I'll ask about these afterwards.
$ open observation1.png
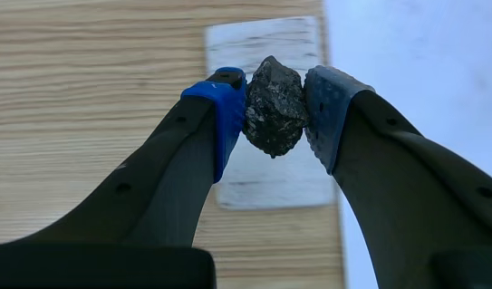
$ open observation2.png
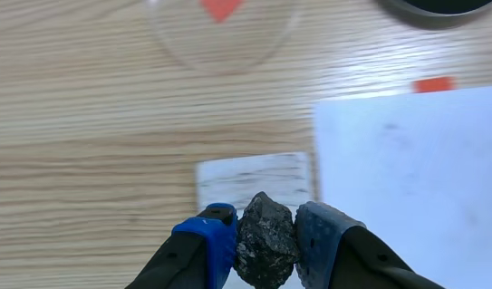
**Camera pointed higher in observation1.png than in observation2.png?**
no

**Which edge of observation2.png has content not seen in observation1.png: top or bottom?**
top

